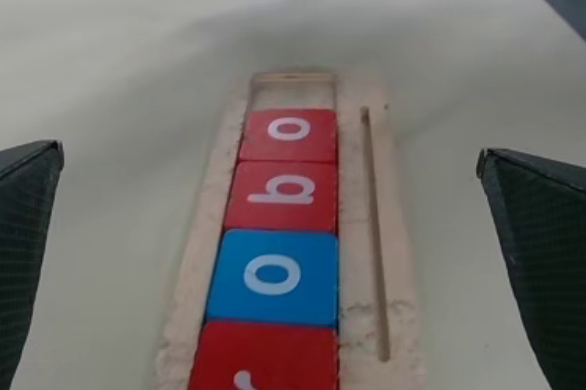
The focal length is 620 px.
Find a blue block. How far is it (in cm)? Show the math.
Position in the image: (274, 276)
Endpoints: (215, 272), (337, 280)
Span in the image = sqrt((337 - 215)^2 + (280 - 272)^2) = 122 px
Physical span: about 2.9 cm
Depth = focal length * physical span / span in the image = 620 * 2.9 / 122 = 14.7 cm
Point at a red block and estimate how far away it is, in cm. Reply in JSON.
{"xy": [264, 386], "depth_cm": 12.2}
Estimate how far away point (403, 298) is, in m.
0.142
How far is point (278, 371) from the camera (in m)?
0.124
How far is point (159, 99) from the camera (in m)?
0.243
